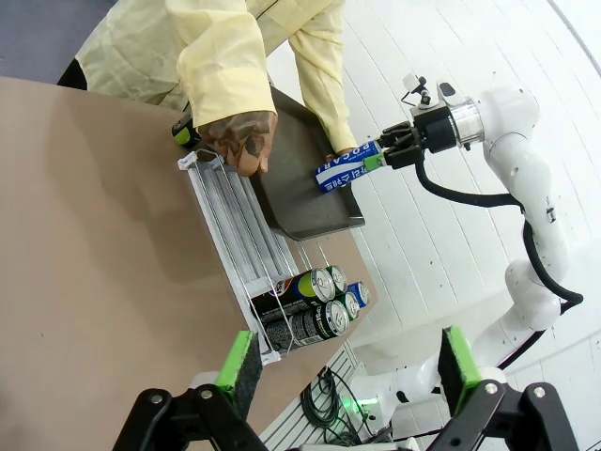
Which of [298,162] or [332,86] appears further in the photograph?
[332,86]

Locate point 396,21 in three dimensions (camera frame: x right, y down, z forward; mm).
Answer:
(608, -1316, 1813)

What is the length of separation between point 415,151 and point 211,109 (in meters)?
0.365

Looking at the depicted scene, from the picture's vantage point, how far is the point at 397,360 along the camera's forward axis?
199.9cm

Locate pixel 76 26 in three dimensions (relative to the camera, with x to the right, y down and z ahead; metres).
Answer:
(-1.351, -1.225, 1.470)

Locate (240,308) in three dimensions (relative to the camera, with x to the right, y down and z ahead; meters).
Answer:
(-0.099, 0.130, 0.549)

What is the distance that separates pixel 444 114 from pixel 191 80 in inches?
16.41

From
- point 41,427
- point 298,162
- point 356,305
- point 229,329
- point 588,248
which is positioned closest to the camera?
point 41,427

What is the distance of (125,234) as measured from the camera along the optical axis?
1.359 feet

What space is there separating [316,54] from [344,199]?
329mm

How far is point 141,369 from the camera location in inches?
13.85

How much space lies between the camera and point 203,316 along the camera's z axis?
0.474 meters

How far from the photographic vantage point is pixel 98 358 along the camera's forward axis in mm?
312

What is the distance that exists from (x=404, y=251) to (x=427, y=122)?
57.66 inches

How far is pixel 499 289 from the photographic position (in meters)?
1.674

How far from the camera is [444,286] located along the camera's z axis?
182.5cm

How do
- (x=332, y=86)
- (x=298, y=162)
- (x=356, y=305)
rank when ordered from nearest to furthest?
1. (x=356, y=305)
2. (x=298, y=162)
3. (x=332, y=86)

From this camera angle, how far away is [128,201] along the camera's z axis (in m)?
0.438

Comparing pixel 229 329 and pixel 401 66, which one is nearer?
pixel 229 329

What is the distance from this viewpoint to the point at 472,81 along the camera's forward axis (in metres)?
1.661

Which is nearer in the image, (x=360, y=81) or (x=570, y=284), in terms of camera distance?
(x=570, y=284)

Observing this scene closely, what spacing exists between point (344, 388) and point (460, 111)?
2.699 ft

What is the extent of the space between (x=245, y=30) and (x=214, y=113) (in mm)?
120
